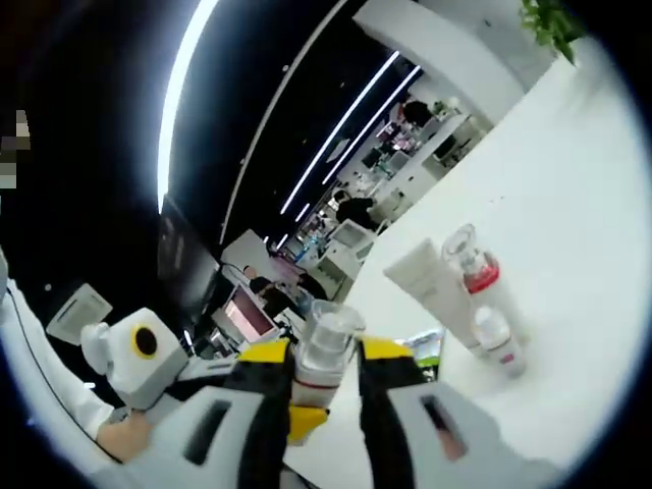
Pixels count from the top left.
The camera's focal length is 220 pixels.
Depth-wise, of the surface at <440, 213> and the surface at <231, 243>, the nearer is the surface at <440, 213>.
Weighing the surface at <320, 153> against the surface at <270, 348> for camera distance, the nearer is the surface at <270, 348>.
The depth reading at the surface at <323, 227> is 490 cm.
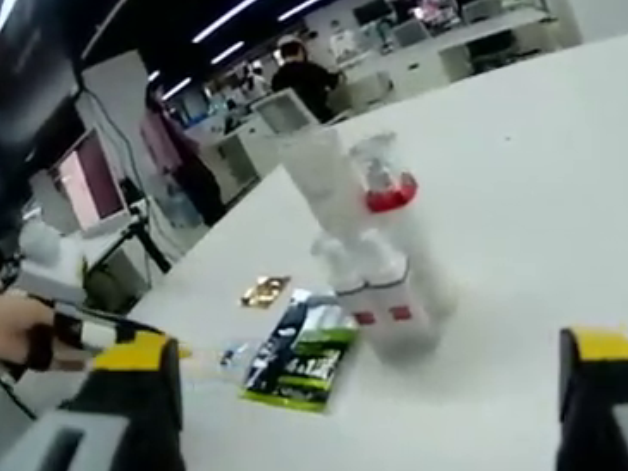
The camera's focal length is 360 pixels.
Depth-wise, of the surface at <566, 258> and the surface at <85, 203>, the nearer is the surface at <566, 258>.
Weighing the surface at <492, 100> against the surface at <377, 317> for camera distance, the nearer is the surface at <377, 317>.
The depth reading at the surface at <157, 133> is 317 cm.
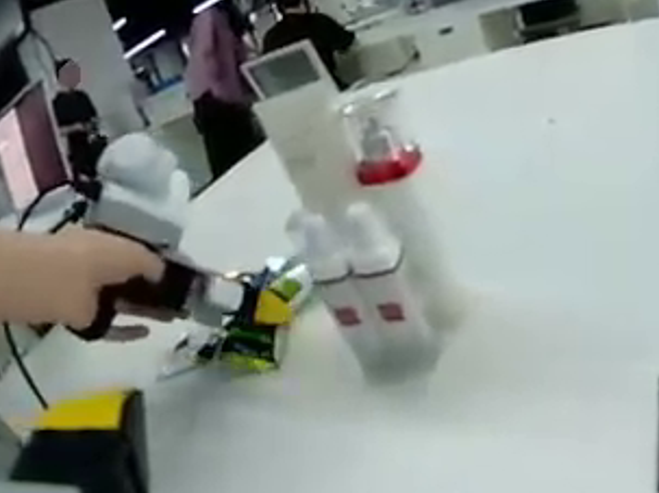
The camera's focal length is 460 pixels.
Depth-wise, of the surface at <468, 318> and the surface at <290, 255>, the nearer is the surface at <468, 318>.
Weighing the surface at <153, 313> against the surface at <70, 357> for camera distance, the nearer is the surface at <153, 313>.
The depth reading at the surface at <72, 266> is 25 cm.
